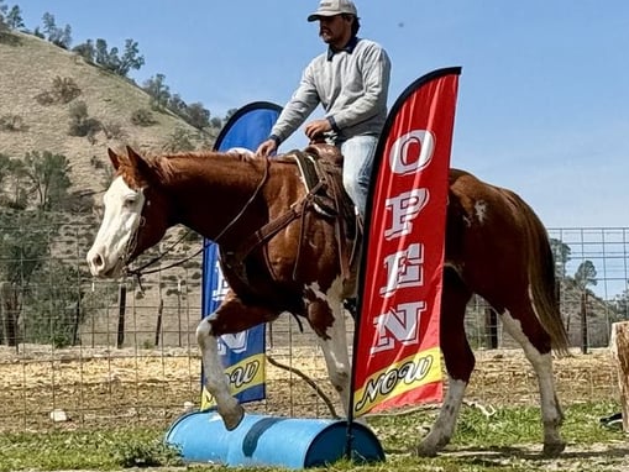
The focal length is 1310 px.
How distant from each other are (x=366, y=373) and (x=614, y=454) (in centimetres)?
236

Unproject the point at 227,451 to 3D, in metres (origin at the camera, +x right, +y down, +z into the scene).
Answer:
(-0.61, 1.51, 9.16)

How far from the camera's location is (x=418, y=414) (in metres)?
14.9

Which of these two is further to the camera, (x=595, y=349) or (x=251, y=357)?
(x=595, y=349)

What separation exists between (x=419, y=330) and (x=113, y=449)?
334 cm

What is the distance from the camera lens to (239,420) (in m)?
9.19

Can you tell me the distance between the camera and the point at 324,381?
18.8 meters

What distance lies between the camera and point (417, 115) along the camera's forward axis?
8.82 metres

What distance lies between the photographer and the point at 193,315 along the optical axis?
142ft

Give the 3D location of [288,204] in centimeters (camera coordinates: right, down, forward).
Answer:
(-18, -22, 918)

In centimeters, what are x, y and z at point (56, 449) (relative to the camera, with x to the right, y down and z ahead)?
(-218, 180, 1102)

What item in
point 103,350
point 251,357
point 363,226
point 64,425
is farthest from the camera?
point 103,350

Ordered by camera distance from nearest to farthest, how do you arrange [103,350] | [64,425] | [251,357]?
[251,357] < [64,425] < [103,350]

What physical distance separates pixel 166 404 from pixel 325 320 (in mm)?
7547

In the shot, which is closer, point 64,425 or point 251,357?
point 251,357

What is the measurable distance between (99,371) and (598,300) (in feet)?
27.6

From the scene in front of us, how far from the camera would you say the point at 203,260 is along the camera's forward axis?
451 inches

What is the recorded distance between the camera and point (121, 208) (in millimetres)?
8715

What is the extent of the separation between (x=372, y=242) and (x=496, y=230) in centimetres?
154

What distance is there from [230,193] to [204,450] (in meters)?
1.91

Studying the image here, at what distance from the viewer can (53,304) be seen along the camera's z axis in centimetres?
2916

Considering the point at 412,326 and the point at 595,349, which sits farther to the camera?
the point at 595,349

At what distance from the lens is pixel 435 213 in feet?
28.9
